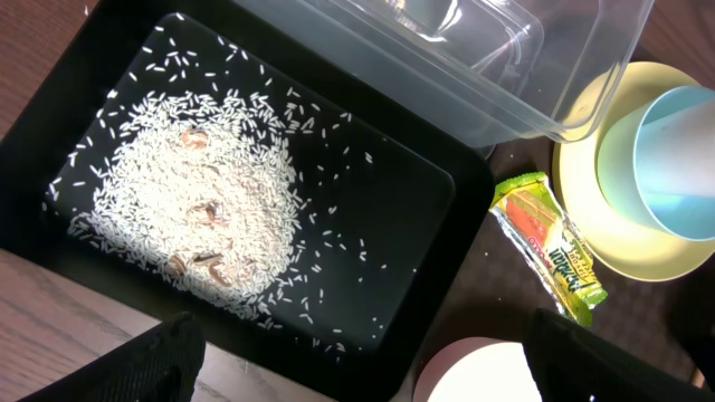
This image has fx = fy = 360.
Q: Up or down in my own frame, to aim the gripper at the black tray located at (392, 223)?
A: down
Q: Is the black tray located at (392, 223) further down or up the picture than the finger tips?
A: up
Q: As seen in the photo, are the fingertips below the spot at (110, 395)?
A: no
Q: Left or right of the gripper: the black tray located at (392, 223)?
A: right
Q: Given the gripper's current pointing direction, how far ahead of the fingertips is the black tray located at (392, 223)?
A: around 0.171 meters
